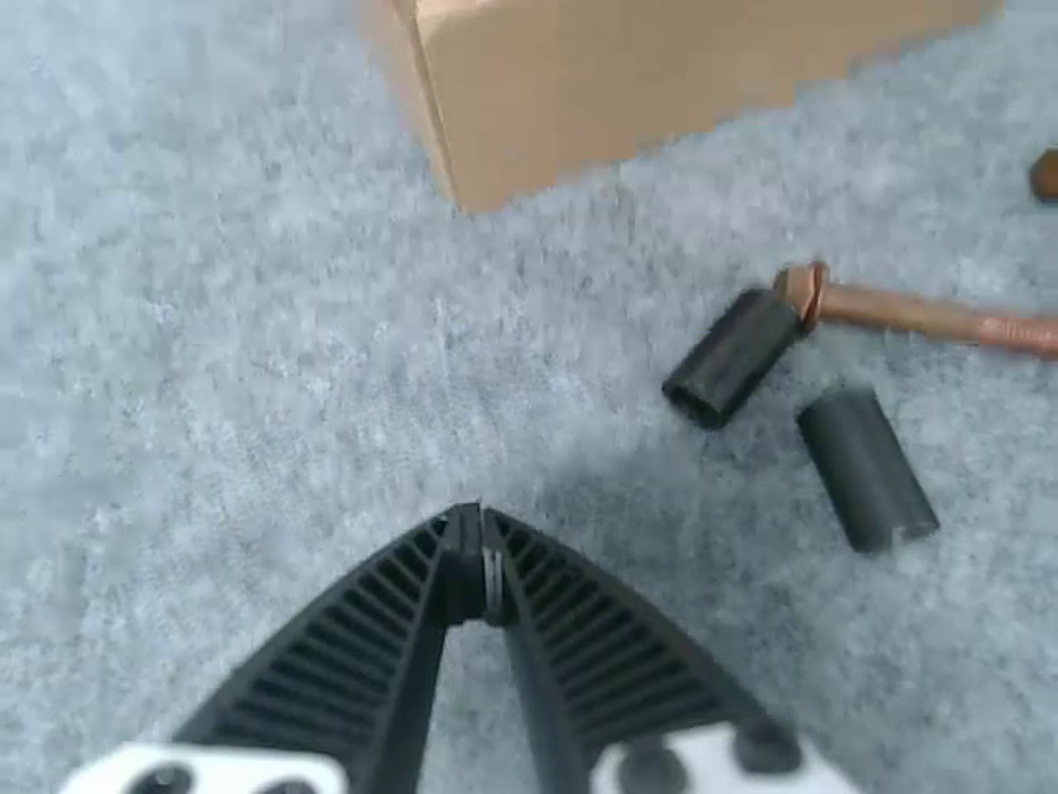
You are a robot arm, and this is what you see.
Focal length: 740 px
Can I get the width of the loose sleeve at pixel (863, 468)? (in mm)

~17 mm

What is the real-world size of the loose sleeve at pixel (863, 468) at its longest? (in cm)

~3.5 cm

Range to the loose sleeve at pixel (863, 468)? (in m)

~0.160 m

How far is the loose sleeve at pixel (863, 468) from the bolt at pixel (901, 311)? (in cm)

~4.6 cm

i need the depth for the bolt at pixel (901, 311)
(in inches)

~7.2 in

